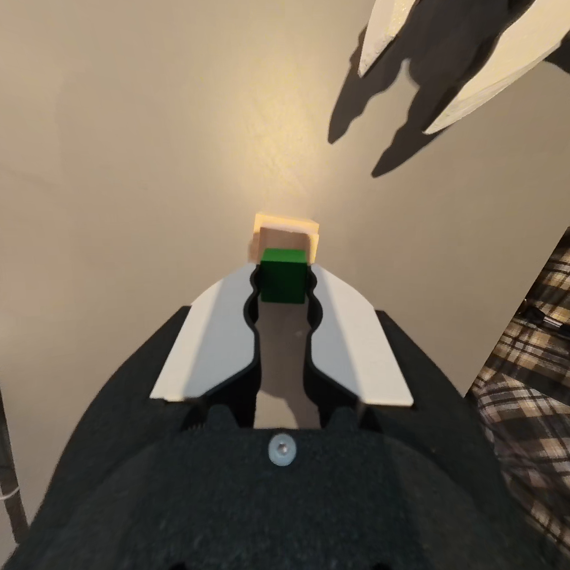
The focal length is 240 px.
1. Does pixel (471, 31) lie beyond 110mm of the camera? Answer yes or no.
Yes.
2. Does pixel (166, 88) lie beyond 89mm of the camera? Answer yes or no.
Yes.
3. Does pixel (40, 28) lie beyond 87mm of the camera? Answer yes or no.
Yes.
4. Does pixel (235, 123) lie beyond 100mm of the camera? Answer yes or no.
Yes.
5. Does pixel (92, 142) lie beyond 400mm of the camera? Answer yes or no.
No.
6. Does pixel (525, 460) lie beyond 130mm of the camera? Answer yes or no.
Yes.
